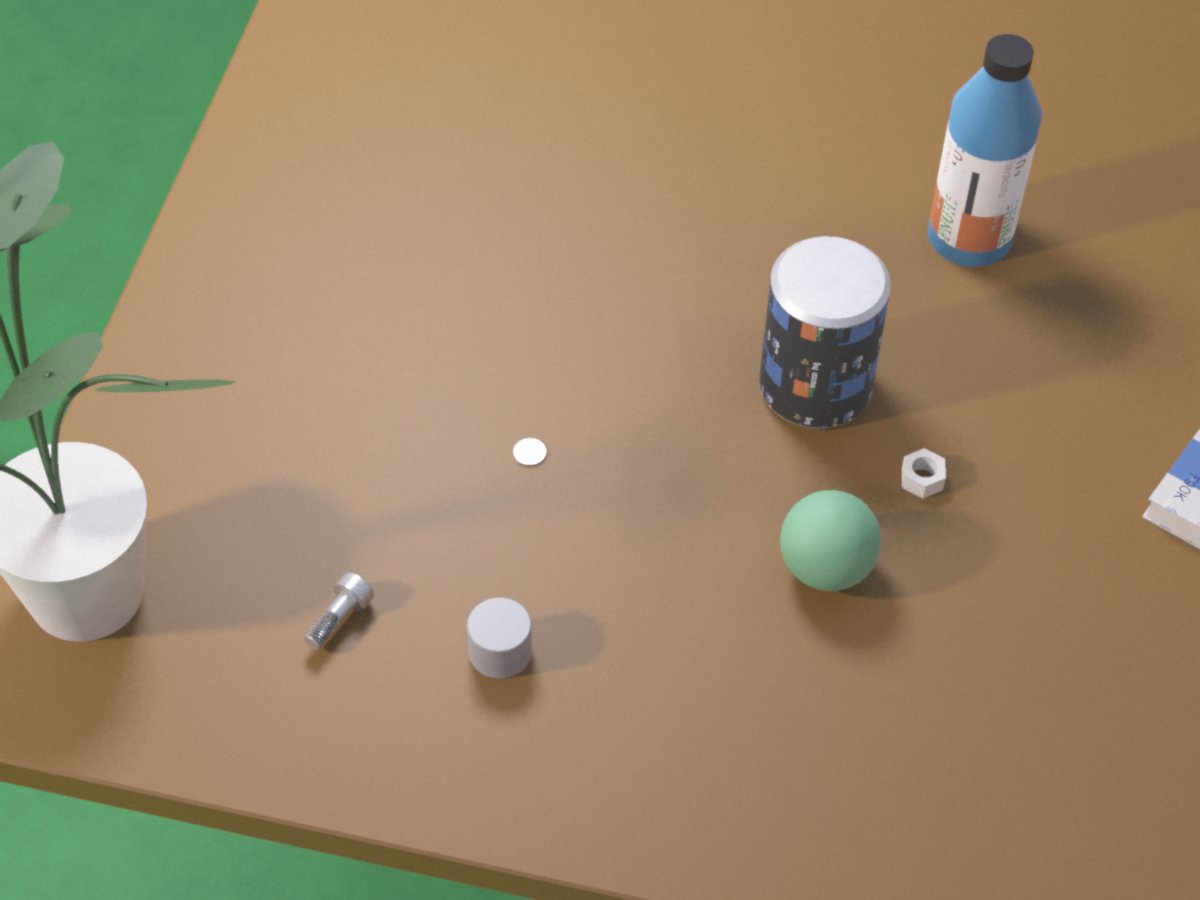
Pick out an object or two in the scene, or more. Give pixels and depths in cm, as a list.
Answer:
- coin [529, 452]: 145.4 cm
- nut [927, 464]: 144.7 cm

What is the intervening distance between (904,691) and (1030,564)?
125 mm

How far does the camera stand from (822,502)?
53.71 inches

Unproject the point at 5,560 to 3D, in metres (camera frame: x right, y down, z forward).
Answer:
(-0.339, 0.063, 1.297)

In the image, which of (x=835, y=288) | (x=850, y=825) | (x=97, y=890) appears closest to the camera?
(x=850, y=825)

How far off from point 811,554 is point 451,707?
232 millimetres

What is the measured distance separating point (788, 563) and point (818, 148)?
37.6cm

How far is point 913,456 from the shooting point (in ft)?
4.73

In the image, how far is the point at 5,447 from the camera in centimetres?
260.6

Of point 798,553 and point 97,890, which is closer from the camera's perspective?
point 798,553

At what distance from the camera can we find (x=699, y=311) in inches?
60.15

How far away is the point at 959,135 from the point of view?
147.2 centimetres

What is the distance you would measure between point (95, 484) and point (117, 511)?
0.080 ft

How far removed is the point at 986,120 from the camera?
1453mm

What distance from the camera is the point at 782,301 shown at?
139.4cm

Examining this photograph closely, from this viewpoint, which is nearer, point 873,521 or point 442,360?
point 873,521

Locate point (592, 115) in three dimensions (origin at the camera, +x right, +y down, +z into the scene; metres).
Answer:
(-0.005, -0.240, 1.635)

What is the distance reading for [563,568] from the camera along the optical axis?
1404mm
